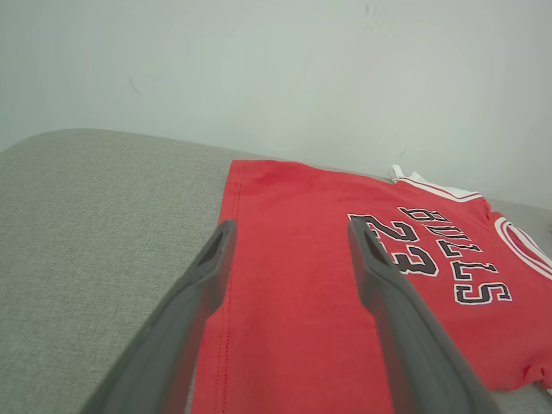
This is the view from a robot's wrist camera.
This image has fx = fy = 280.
Between the jersey at <321, 284> and the point at <432, 364>, the nearer to the camera turns out to be the point at <432, 364>.
Measured from the camera, the point at <469, 257> is 28.5 cm away.
As far as I can tell, the point at <518, 16> is 45.8 cm from the camera.
The range from the camera to the point at <394, 79> is 51.7 cm.
The range from the camera to the point at <104, 265> is 21.1 cm.
From the lens, the point at <516, 190> is about 66.6 cm away.
